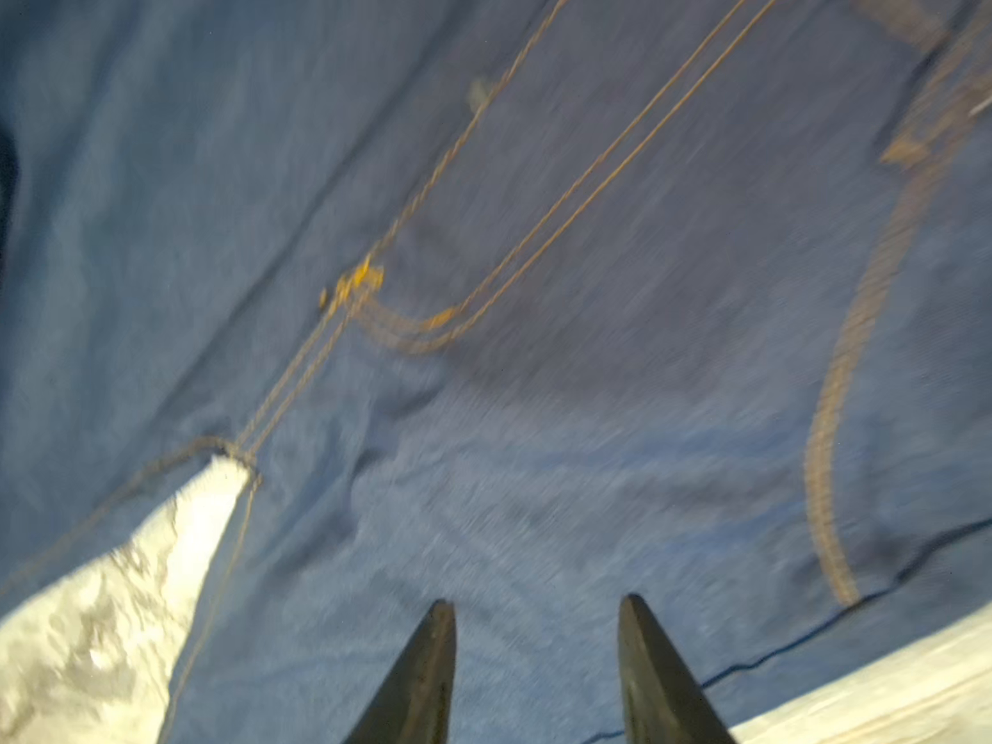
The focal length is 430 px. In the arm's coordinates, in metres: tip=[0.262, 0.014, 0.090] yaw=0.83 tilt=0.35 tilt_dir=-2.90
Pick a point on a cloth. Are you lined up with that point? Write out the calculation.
Cloth: pixel (773, 412)
Spot straight below the gripper: (588, 460)
Error right in the picture ≈ 0.062 m
Error up in the picture ≈ 0.024 m
Picture right, in the arm's axes = (cos(yaw), sin(yaw)) = (cos(0.83), sin(0.83)) = (0.675, 0.738)
Picture up, in the arm's axes = (-sin(yaw), cos(yaw)) = (-0.738, 0.675)
Move = error right × picture right + error up × picture up = 0.062 × (0.675, 0.738) + 0.024 × (-0.738, 0.675) = (0.024, 0.062) m
Goal = tip + move = (0.262, 0.014) + (0.024, 0.062) = (0.286, 0.076) m
Length of the move = √(0.024² + 0.062²) = 0.066 m
Lined up (within 0.02 m)? 0.066 ≥ 0.02, so no
